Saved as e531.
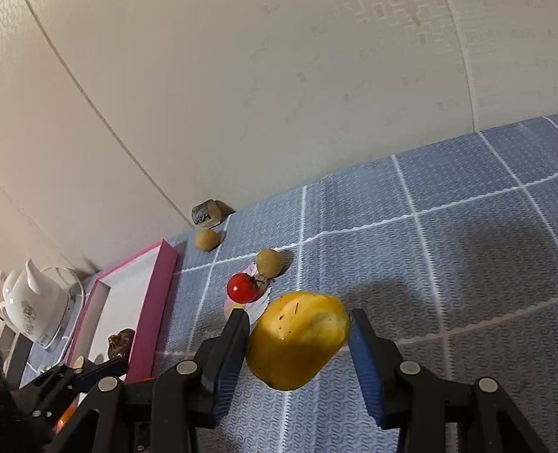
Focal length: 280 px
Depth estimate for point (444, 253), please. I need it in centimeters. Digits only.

16.8

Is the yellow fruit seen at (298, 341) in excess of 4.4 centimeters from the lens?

Yep.

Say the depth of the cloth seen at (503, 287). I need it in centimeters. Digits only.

12.6

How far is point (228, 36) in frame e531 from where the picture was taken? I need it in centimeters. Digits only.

21.0

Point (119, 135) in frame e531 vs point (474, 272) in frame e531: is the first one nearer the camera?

Nope.

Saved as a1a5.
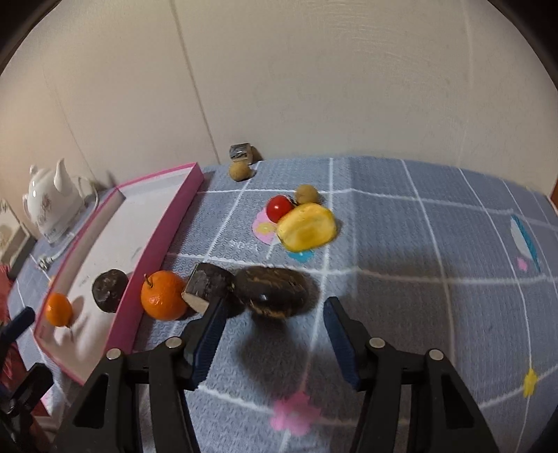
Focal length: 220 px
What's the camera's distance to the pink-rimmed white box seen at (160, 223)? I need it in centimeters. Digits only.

19.6

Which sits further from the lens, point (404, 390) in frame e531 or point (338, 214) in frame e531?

point (338, 214) in frame e531

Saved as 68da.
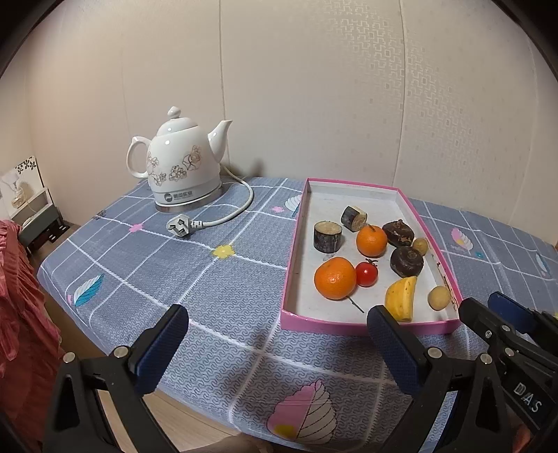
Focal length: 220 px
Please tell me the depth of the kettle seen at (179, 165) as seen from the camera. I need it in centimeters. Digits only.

32.8

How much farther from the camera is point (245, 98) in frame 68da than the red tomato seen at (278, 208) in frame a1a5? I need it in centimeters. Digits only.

20.5

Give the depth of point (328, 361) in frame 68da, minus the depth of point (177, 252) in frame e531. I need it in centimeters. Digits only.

-19.8

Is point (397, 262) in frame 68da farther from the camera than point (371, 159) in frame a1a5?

Nope.

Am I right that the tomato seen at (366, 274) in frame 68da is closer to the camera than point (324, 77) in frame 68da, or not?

Yep.

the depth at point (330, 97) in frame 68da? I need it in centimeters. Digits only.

35.0

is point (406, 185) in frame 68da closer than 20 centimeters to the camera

Nope.

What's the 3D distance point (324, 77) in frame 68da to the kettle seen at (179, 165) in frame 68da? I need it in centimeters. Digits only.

32.7

